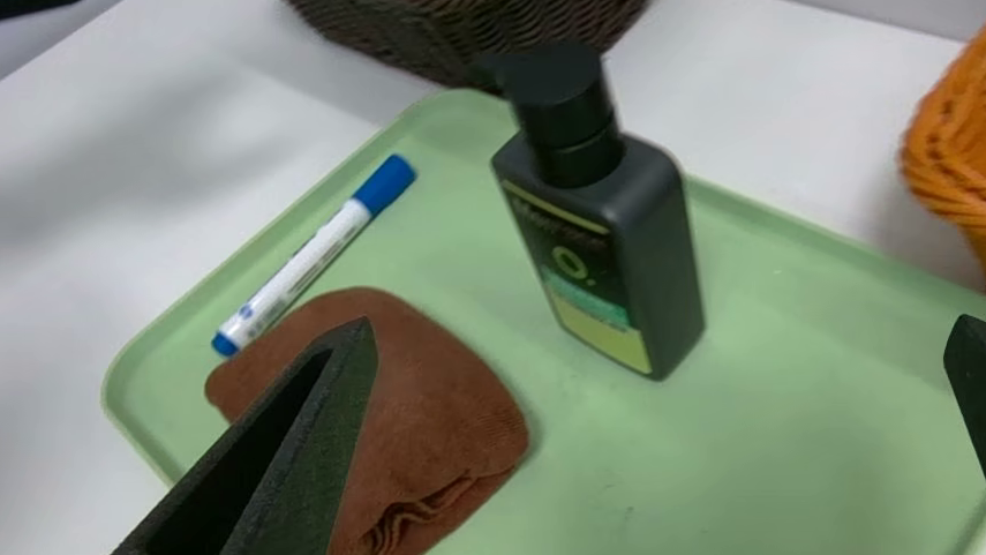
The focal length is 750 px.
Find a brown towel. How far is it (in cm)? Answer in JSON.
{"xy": [442, 441], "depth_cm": 27.7}
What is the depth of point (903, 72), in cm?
40.3
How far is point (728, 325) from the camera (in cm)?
33.1
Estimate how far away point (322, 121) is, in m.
0.494
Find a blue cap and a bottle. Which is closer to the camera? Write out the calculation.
Blue cap: pixel (385, 185), depth ≈ 41.7 cm
Bottle: pixel (591, 181), depth ≈ 24.3 cm
Depths: 24.3 < 41.7
Closer to the camera: bottle
